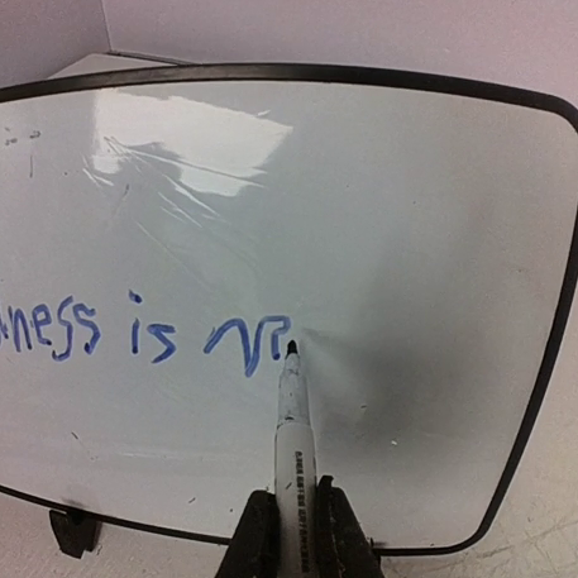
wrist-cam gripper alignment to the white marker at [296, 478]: left: 2 millimeters; up: 10 millimeters
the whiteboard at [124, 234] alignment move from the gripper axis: left: 58 millimeters; up: 44 millimeters
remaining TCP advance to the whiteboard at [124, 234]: 69 millimeters
